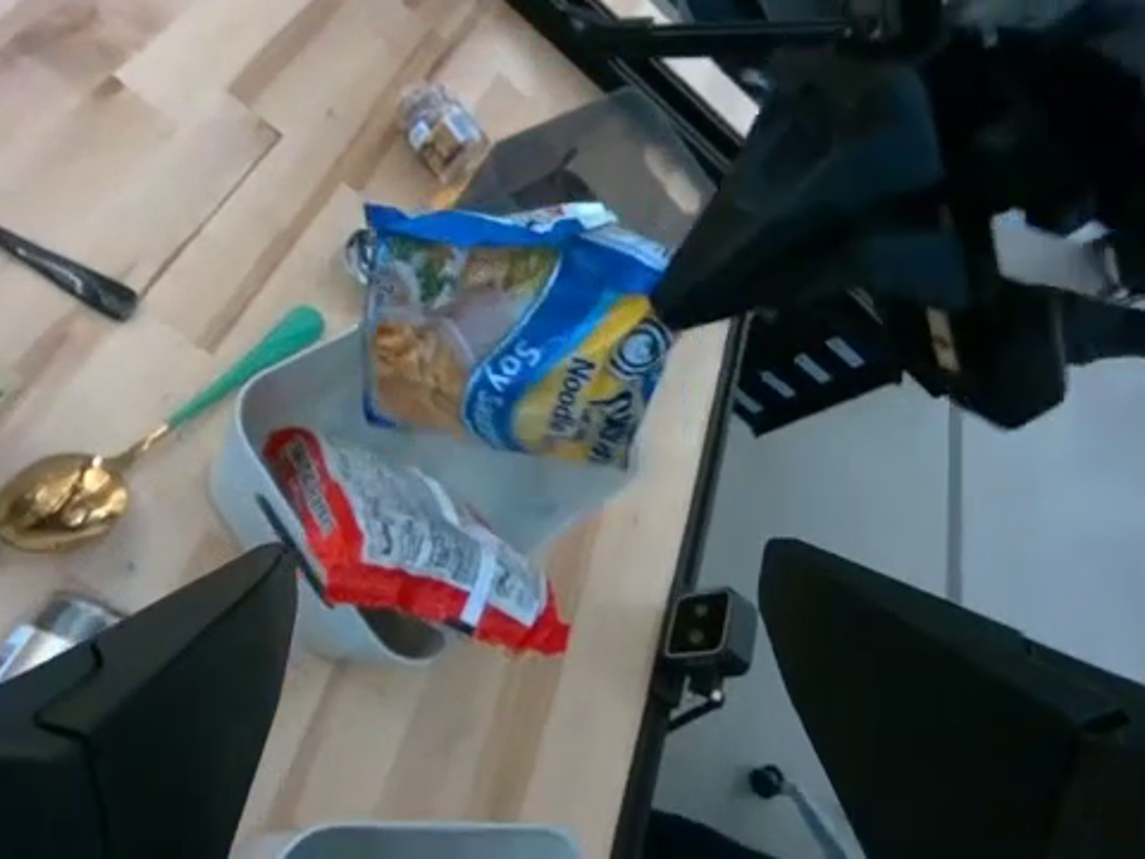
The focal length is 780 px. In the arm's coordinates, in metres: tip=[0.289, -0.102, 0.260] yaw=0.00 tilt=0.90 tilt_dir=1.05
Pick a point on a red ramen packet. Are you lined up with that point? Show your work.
Red ramen packet: at (409, 552)
Spot straight below the gripper: (145, 697)
Error right in the image: about 0.069 m
Error up in the image: about 0.049 m
Image right, in the arm's axes = (cos(yaw), sin(yaw)) = (cos(0.00), sin(0.00)) = (1.000, 0.000)
Image up, in the arm's axes = (-sin(yaw), cos(yaw)) = (0.000, 1.000)
Move = error right * image right + error up * image up = 0.069 * (1.000, 0.000) + 0.049 * (0.000, 1.000) = (0.069, 0.049) m
New position = tip + move = (0.289, -0.102) + (0.069, 0.049) = (0.358, -0.053) m
Distance to move = sqrt(0.069^2 + 0.049^2) = 0.085 m
Lined up (within 0.02 m)? 0.085 >= 0.02, so no
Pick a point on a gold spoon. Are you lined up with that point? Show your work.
Gold spoon: at (63, 499)
Spot straight below the gripper: (145, 697)
Error right in the image: about -0.047 m
Error up in the image: about 0.074 m
Image right, in the arm's axes = (cos(yaw), sin(yaw)) = (cos(0.00), sin(0.00)) = (1.000, 0.000)
Image up, in the arm's axes = (-sin(yaw), cos(yaw)) = (0.000, 1.000)
Move = error right * image right + error up * image up = -0.047 * (1.000, 0.000) + 0.074 * (0.000, 1.000) = (-0.047, 0.074) m
New position = tip + move = (0.289, -0.102) + (-0.047, 0.074) = (0.242, -0.028) m
Distance to move = sqrt((-0.047)^2 + 0.074^2) = 0.088 m
Lined up (within 0.02 m)? 0.088 >= 0.02, so no
